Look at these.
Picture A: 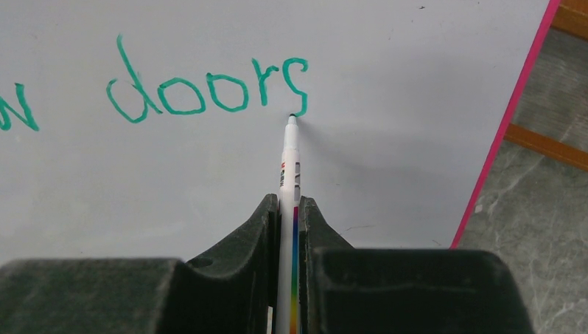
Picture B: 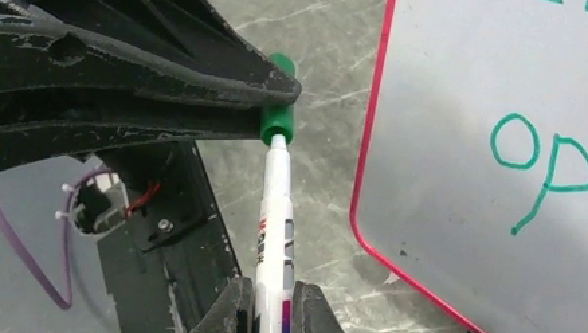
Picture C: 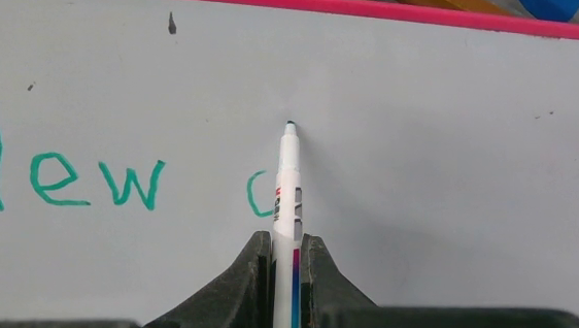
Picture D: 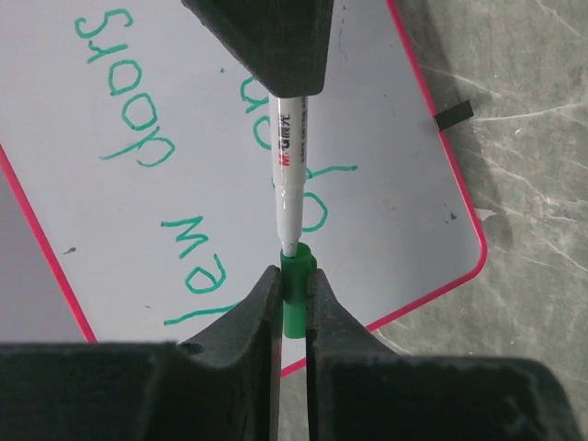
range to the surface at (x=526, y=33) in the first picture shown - 15.7 centimeters.
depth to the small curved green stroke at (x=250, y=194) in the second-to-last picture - 21.4 centimeters.
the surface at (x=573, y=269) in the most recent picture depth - 30.5 centimeters.
